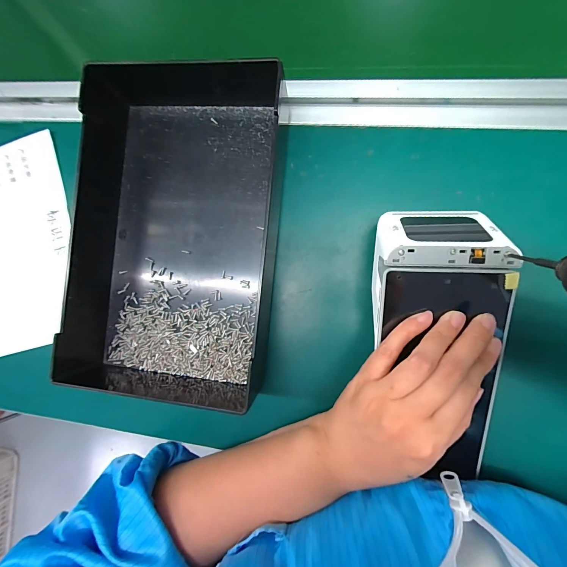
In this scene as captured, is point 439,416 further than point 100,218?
No

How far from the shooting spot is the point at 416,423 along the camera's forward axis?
6.65 inches

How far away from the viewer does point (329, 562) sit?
168mm

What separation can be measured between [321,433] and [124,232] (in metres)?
0.249

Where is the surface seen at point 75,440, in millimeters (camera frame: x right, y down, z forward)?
(-898, 679, 1278)

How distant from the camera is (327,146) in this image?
261mm

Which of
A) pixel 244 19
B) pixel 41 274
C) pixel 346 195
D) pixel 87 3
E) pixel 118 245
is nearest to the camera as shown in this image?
pixel 346 195

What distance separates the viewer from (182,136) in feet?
0.904

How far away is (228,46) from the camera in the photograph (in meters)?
1.494

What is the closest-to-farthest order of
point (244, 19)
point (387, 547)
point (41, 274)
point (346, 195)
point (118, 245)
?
1. point (387, 547)
2. point (346, 195)
3. point (118, 245)
4. point (41, 274)
5. point (244, 19)

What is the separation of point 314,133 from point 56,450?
1.579 m

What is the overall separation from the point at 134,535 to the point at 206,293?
0.588ft

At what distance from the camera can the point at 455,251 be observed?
18.1 centimetres

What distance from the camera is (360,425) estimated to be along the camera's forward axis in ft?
0.620

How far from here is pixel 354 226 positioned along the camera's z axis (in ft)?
0.846

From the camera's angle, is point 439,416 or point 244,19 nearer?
point 439,416

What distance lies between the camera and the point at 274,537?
7.69 inches

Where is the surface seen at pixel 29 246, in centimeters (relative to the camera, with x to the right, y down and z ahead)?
(-39.8, -5.8, 46.3)

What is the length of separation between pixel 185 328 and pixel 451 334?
21.0 cm

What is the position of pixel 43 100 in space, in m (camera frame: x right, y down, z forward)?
(-0.262, -0.199, 0.322)

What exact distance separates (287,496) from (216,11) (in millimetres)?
1835

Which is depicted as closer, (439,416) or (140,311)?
(439,416)

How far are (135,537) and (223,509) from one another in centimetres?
6.1
